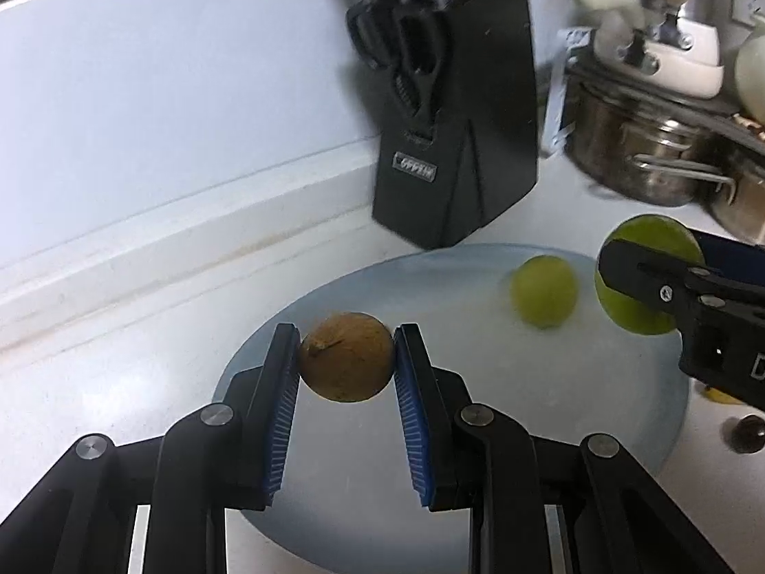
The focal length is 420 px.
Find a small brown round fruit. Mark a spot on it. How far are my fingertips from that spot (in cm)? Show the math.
Where the fingertips would meet: pixel (345, 338), depth ≈ 13.1 cm
Small brown round fruit: pixel (349, 352), depth ≈ 10.8 cm
Forward = object depth − fingertip depth = 10.8 − 13.1 = -2.3 cm
Right of the fingertips ≈ 0.1 cm
Down from the fingertips ≈ -0.2 cm
Total distance = √(forward² + right² + down²) = √((-2.3)² + 0.1² + (-0.2)²) = 2.3 cm
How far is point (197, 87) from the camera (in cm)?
28.6
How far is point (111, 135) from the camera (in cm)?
26.5
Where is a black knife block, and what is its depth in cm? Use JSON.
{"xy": [444, 182], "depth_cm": 31.7}
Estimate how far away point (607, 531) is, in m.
0.04
